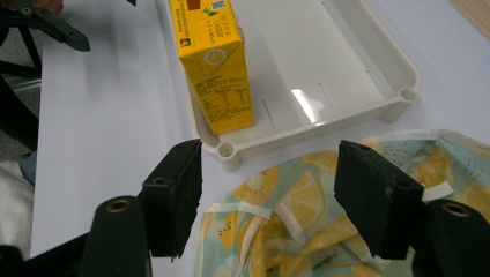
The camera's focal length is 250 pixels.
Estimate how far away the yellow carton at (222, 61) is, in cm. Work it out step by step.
Real size ~ 3.9 cm
Edges: (185, 69), (244, 58)
Size in pixels = sqrt((244 - 185)**2 + (69 - 58)**2) = 60 px
Depth = focal length * real size / size in pixels = 250 * 3.9 / 60 = 16.2 cm
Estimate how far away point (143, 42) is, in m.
0.314
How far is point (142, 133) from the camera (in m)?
0.257
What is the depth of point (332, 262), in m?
0.190
